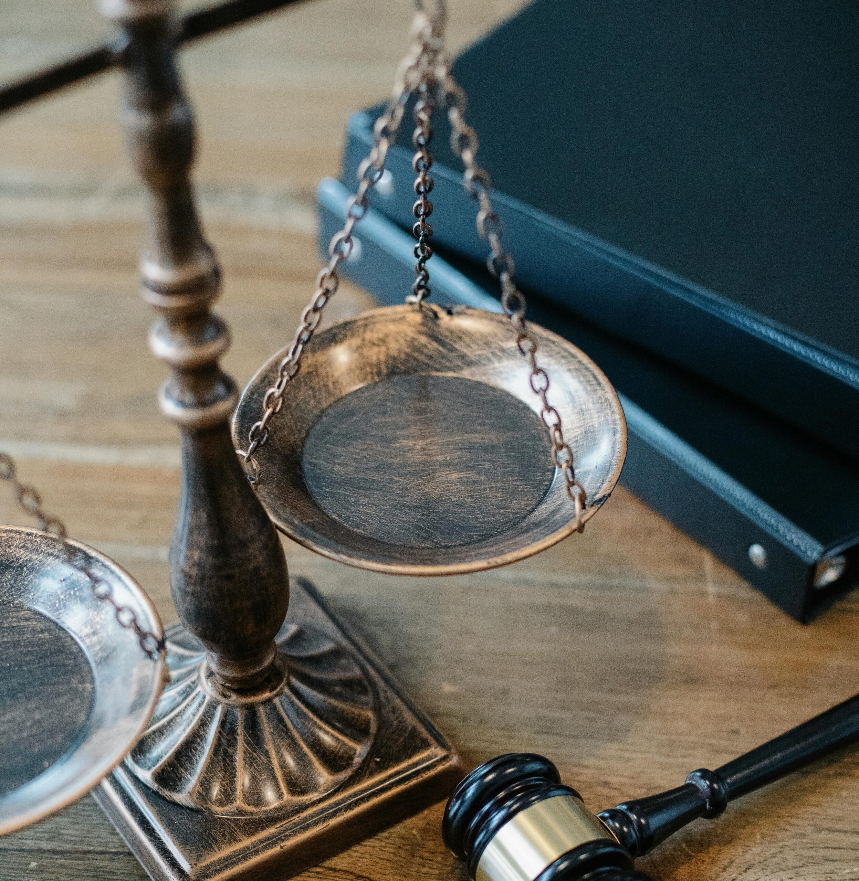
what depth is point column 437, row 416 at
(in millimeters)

The camera is 438mm from point column 437, row 416.

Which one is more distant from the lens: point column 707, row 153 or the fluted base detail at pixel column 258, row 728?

Farther: point column 707, row 153

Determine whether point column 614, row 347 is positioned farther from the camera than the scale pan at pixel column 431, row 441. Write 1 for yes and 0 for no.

1

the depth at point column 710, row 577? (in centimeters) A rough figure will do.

51cm from the camera.

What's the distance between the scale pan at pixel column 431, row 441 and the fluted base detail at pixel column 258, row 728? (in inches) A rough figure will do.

Estimated: 4in.

